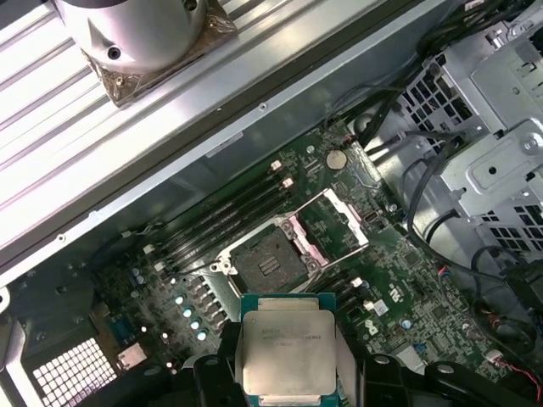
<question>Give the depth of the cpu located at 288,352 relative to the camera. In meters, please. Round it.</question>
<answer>about 0.15 meters</answer>
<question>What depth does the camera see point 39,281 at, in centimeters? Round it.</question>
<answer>about 23 centimeters</answer>
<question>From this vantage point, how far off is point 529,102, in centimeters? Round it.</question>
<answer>about 26 centimeters</answer>
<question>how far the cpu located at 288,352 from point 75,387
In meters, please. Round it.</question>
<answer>about 0.19 meters</answer>
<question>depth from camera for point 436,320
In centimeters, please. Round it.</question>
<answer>about 33 centimeters</answer>
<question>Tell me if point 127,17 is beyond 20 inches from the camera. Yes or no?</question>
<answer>no</answer>
